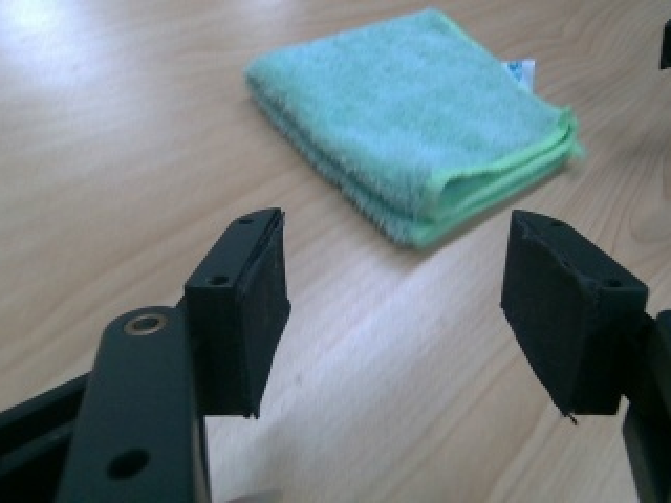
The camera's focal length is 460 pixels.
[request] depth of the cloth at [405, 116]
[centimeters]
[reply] 21.0 centimeters
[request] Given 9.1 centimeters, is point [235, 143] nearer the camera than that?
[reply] No
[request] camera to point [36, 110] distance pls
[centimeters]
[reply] 21.4 centimeters
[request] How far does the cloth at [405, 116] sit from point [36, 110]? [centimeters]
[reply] 16.8 centimeters
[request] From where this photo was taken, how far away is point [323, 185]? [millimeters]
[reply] 201 millimeters
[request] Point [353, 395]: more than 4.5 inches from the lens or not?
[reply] Yes
